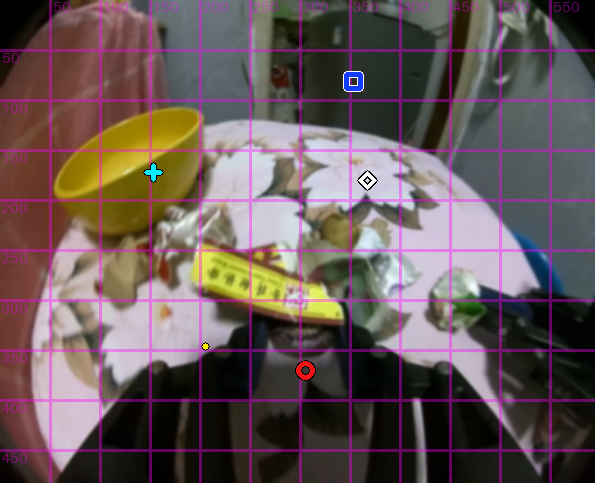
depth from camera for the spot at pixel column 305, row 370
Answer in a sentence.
The depth is 10.0 cm.
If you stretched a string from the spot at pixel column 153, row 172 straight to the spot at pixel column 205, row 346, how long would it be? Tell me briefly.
Somewhere around 10.3 cm.
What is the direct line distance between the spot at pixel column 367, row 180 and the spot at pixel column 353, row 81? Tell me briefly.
roughly 89.3 cm
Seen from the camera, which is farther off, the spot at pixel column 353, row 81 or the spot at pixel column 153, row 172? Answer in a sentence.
That would be the spot at pixel column 353, row 81.
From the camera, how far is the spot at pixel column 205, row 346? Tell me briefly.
Somewhere near 10.3 cm.
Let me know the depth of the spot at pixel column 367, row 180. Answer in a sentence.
That's 17.9 cm.
